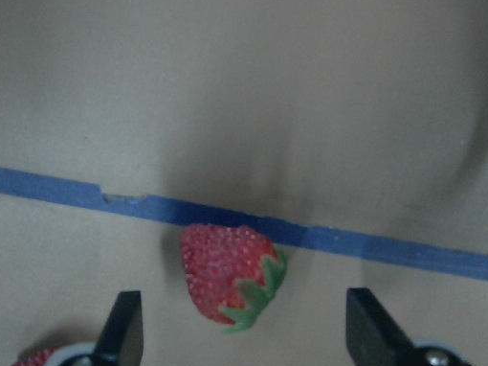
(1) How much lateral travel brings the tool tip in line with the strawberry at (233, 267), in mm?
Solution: left by 5
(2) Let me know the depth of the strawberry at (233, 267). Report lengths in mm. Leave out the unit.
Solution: 131
